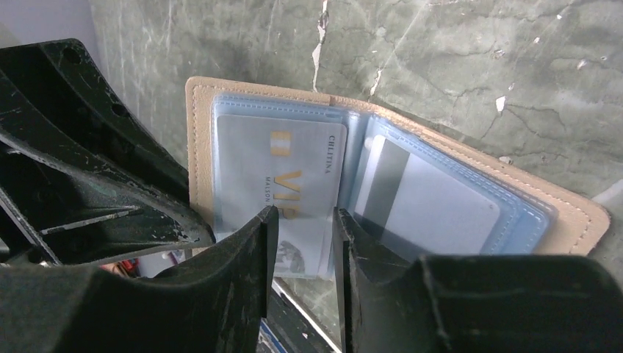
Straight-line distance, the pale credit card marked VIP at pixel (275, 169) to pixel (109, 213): three inches.
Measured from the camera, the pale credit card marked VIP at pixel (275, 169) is six inches away.
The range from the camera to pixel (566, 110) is three inches.
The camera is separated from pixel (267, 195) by six inches.
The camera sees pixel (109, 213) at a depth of six inches.
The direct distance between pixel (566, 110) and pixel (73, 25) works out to twenty-four inches.
